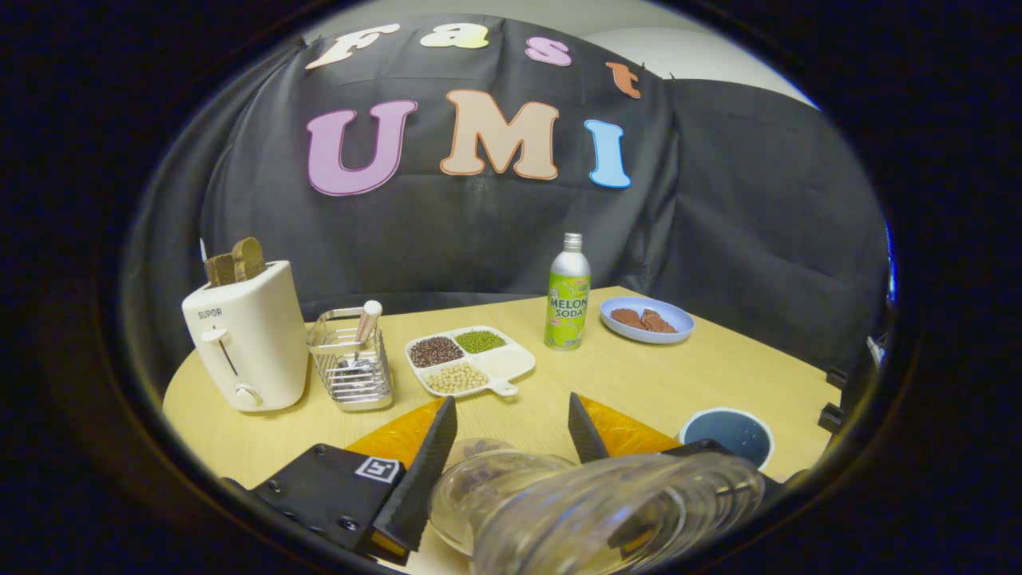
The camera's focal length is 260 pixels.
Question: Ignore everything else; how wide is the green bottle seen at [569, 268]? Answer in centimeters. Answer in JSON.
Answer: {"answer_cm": 5}

